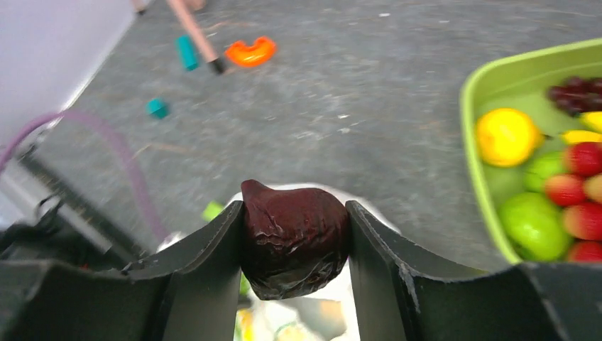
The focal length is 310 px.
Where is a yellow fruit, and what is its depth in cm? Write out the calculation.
Position in the image: (506, 135)
Edge pixels: (489, 112), (522, 162)
Span in the image = sqrt((522 - 489)^2 + (162 - 112)^2) = 60 px
Physical span: about 7.5 cm
Depth = focal length * physical span / span in the image = 310 * 7.5 / 60 = 38.8 cm
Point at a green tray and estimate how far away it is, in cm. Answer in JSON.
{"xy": [472, 143], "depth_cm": 36.5}
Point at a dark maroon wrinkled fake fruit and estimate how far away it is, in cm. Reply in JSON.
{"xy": [294, 238], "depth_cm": 12.0}
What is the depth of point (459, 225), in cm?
41.6
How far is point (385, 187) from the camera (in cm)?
45.0
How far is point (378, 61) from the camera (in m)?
0.507
